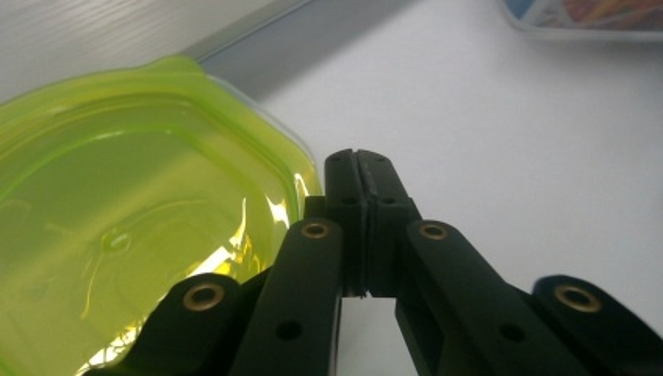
Order the surface at (249,356) and the translucent yellow-green plastic container at (133,235) by distance to the camera: which is closest?
a. the surface at (249,356) b. the translucent yellow-green plastic container at (133,235)
Answer: a
Which would the camera see as farther away: the surface at (463,57) or the surface at (49,253)?
a. the surface at (463,57) b. the surface at (49,253)
Answer: a
Which sits further from the lens, the surface at (75,79) or the surface at (523,22)?
a. the surface at (75,79) b. the surface at (523,22)
Answer: b
If I'm looking through this camera, how far away is the surface at (582,24)?
a. 15.4 in b. 26.2 in c. 9.0 in
Answer: c
What depth does the camera see the surface at (71,276) at?
a. 8.8 in b. 4.8 in
Answer: b
How far do you reckon the translucent yellow-green plastic container at (133,235) is from the surface at (463,57)?
a. 8.3 in b. 1.8 in c. 3.9 in d. 0.8 in
Answer: a
Find the distance between the surface at (523,22) and the surface at (249,356).
a. 48.4 in b. 10.5 in c. 22.5 in
Answer: b
Could you work out the distance between the surface at (75,79) and the surface at (49,253)?
a. 5.5 in b. 3.1 in
Answer: b
